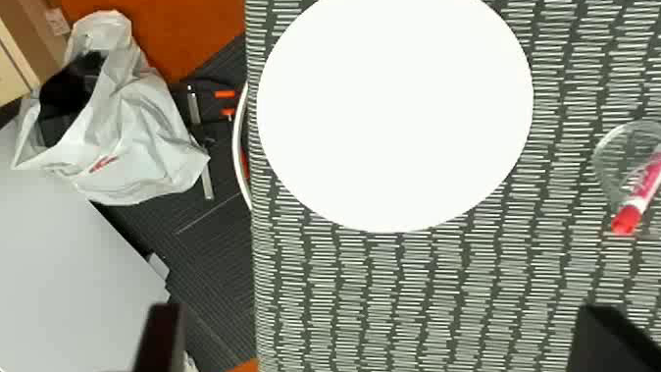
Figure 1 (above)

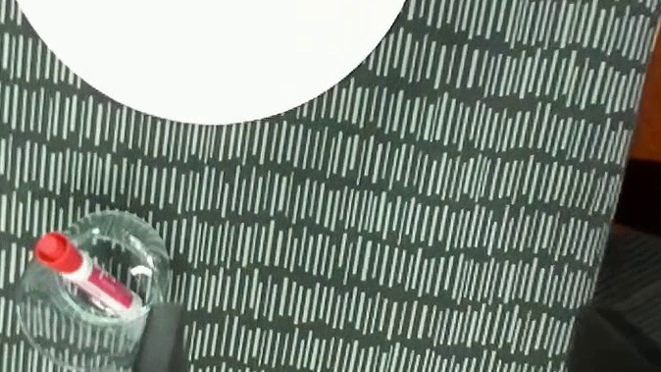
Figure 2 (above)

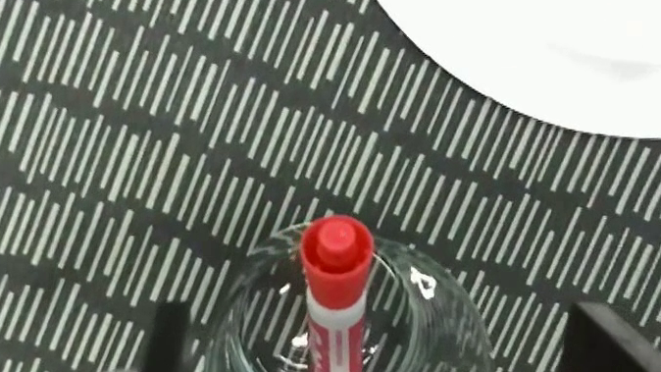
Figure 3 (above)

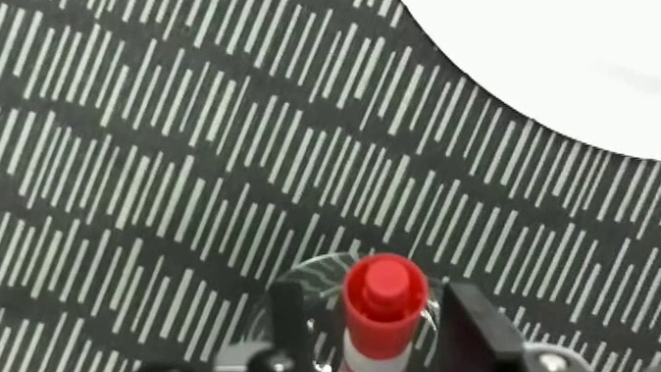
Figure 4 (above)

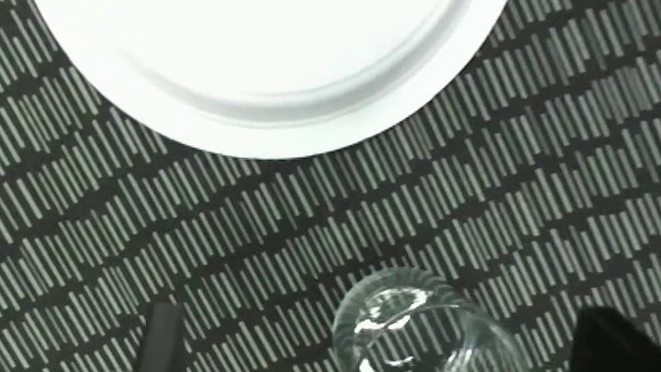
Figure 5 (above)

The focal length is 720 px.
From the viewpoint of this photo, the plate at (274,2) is 38 cm away.
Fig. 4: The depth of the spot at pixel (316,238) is 26 cm.
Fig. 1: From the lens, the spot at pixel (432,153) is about 75 cm away.
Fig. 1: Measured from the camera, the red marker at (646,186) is 69 cm away.
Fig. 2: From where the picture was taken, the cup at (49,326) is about 46 cm away.
